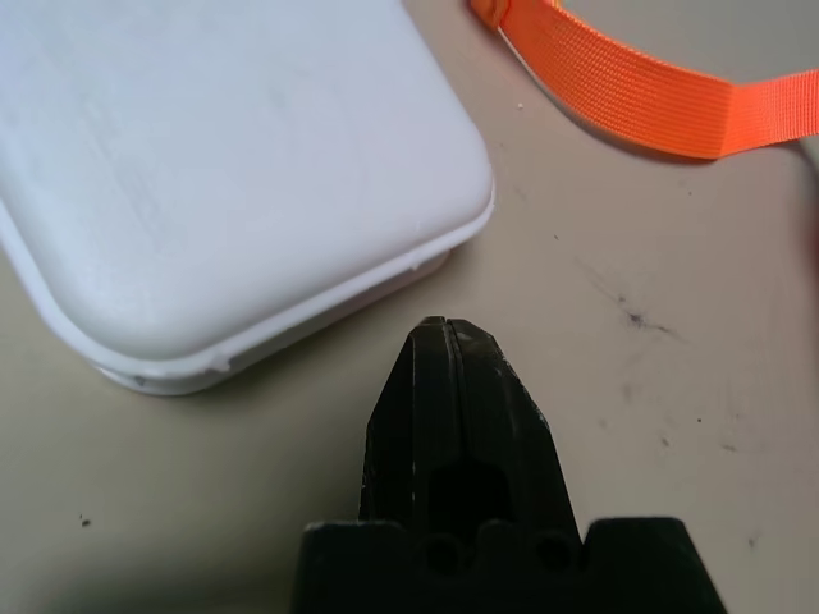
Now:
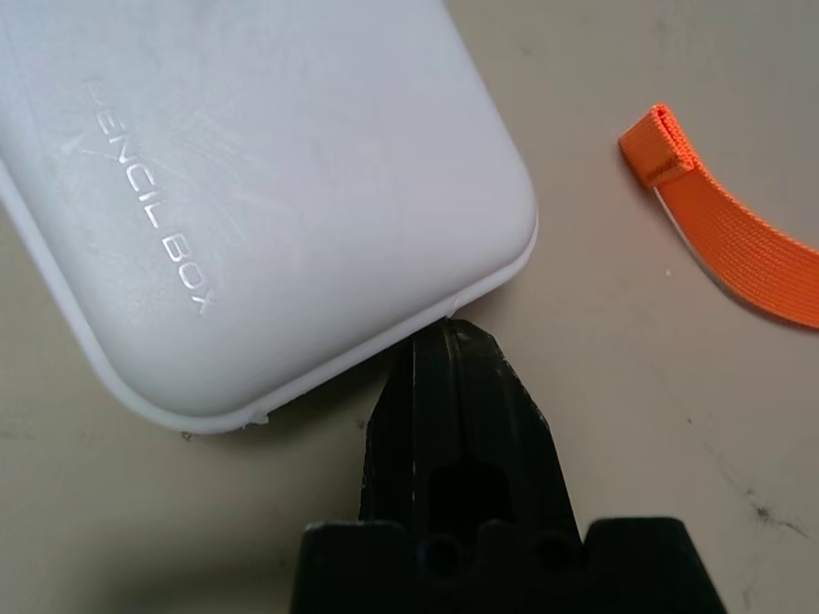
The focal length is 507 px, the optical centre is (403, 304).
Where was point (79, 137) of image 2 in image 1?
out of view
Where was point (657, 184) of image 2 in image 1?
[498, 21]
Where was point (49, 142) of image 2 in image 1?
out of view
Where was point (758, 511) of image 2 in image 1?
[631, 316]
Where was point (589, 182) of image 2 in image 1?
[432, 24]
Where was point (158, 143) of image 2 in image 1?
out of view
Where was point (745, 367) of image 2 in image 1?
[606, 191]
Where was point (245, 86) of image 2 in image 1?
out of view
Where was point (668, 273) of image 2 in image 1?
[522, 107]
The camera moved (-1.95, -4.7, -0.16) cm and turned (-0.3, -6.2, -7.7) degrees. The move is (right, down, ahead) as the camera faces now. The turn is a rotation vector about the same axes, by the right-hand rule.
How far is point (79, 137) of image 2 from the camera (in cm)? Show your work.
Match in image 1: out of view, so can't triangulate
Depth ≈ 9.4 cm
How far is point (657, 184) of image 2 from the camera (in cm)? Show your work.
Match in image 1: (498, 21)
Lens distortion: small
Without the rotation = (498, 21) rotated by (0.3, 6.2, 7.7) degrees = (595, 28)
Disparity in y = 28 - 184 = -156 px
Pixels from centre = 28 - 304 = -276 px
Depth = (focal length · move down - pixels from centre · move ahead) / disparity = (507 · (-4.7) - (-276) · (-0.16)) / (-156) = (-2382.9 - 44.16) / (-156) = -2427.06 / (-156) = 15.6 cm
